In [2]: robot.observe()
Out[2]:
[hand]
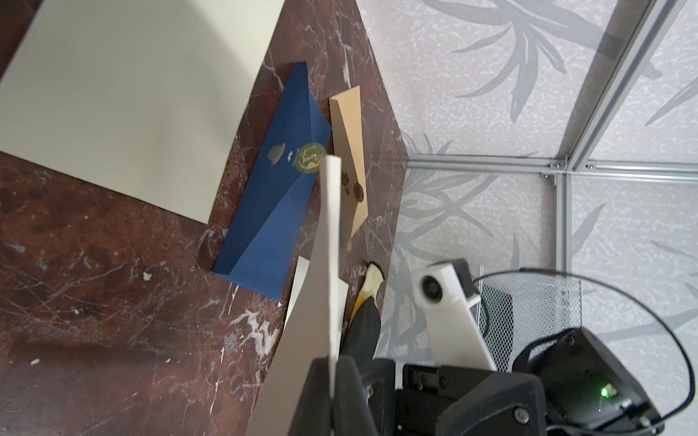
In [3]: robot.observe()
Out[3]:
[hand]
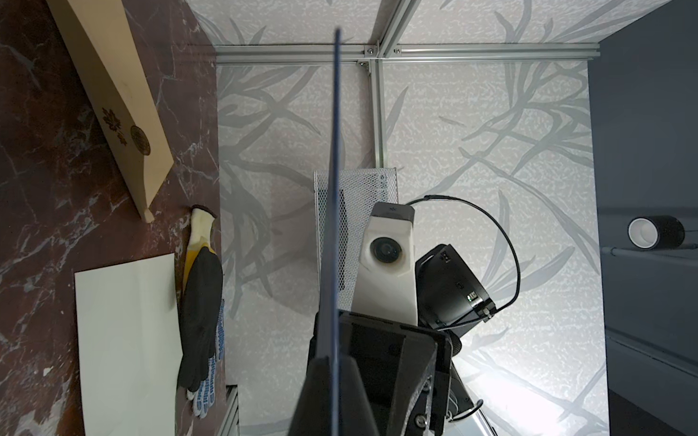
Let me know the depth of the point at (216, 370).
Around 607 mm.
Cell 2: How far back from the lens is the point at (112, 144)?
Depth: 177 mm.
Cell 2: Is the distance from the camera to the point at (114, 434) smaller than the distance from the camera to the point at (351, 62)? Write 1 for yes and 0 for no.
1
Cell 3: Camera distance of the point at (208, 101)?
Looks like 594 mm.
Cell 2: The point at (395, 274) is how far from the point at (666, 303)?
Straight line: 546 mm.
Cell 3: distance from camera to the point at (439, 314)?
That's 296 mm.
